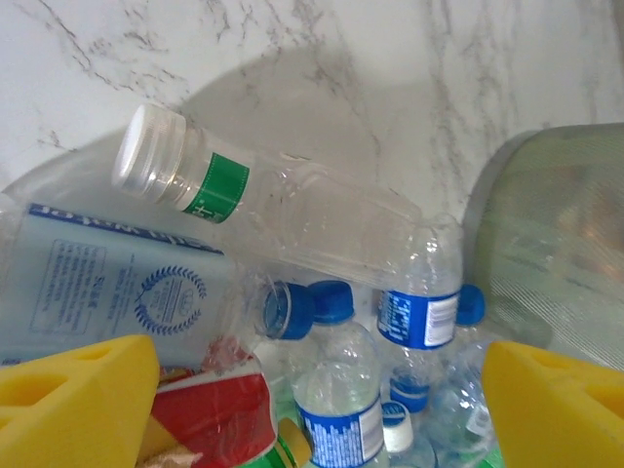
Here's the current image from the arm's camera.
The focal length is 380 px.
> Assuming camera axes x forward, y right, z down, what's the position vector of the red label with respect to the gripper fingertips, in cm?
(8.3, -4.8, 5.4)
